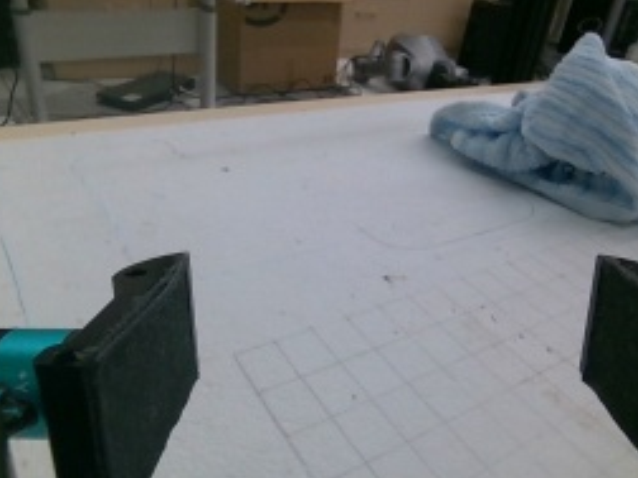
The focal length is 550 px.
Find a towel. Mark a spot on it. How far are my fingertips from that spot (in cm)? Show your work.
Where the fingertips would meet: at (383, 296), depth ≈ 11.4 cm
Towel: at (591, 140), depth ≈ 37.3 cm
Ahead = object depth - fingertip depth = 37.3 - 11.4 = 25.9 cm
Right of the fingertips ≈ 16.3 cm
Down from the fingertips ≈ -9.0 cm
Distance = sqrt(ahead^2 + right^2 + down^2) = sqrt(25.9^2 + 16.3^2 + (-9.0)^2) = 31.9 cm
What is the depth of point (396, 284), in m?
0.297
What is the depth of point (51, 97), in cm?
220.7
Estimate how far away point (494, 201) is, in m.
0.401
